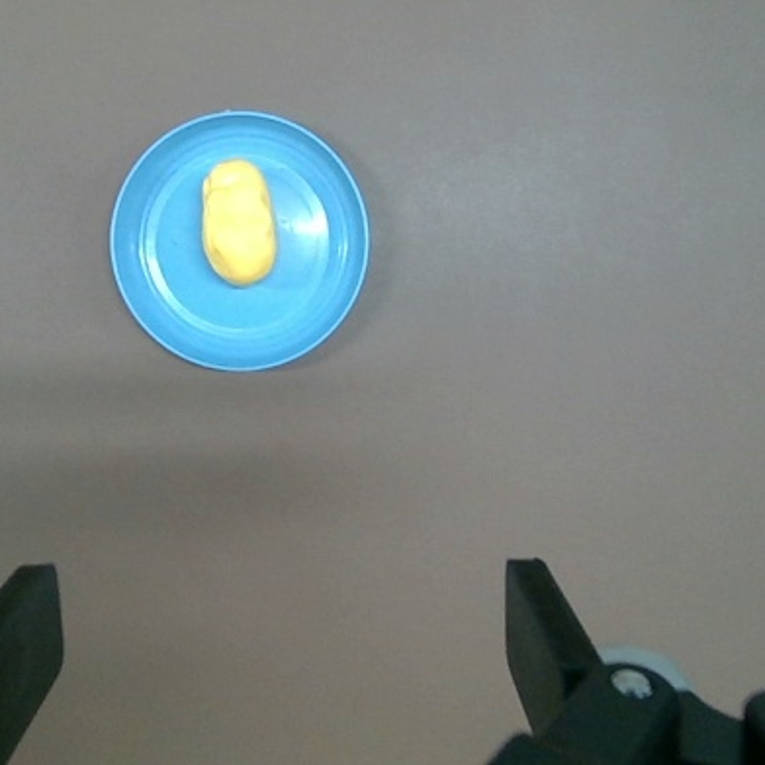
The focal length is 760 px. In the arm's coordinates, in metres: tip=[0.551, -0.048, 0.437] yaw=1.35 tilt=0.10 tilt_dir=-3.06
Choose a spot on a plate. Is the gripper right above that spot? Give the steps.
Plate: pixel (314, 290)
Spot straight below the gripper: (332, 363)
Gap right in the image ≈ -0.013 m
Gap up in the image ≈ 0.058 m
Image right, in the arm's axes = (cos(yaw), sin(yaw)) = (cos(1.35), sin(1.35)) = (0.219, 0.976)
Image up, in the arm's axes = (-sin(yaw), cos(yaw)) = (-0.976, 0.219)
Move = gap right × image right + gap up × image up = -0.013 × (0.219, 0.976) + 0.058 × (-0.976, 0.219) = (-0.059, 0.000) m
Goal = tip + move = (0.551, -0.048) + (-0.059, 0.000) = (0.492, -0.048) m
Length of the move = √((-0.059)² + 0.000²) = 0.059 m
Lined up (within 0.02 m)? 0.059 ≥ 0.02, so no
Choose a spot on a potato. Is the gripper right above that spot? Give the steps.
Potato: pixel (237, 222)
Spot straight below the gripper: (332, 363)
Gap right in the image ≈ -0.066 m
Gap up in the image ≈ 0.108 m
Image right, in the arm's axes = (cos(yaw), sin(yaw)) = (cos(1.35), sin(1.35)) = (0.219, 0.976)
Image up, in the arm's axes = (-sin(yaw), cos(yaw)) = (-0.976, 0.219)
Move = gap right × image right + gap up × image up = -0.066 × (0.219, 0.976) + 0.108 × (-0.976, 0.219) = (-0.120, -0.041) m
Goal = tip + move = (0.551, -0.048) + (-0.120, -0.041) = (0.431, -0.089) m
Length of the move = √((-0.120)² + (-0.041)²) = 0.127 m
Lined up (within 0.02 m)? 0.127 ≥ 0.02, so no
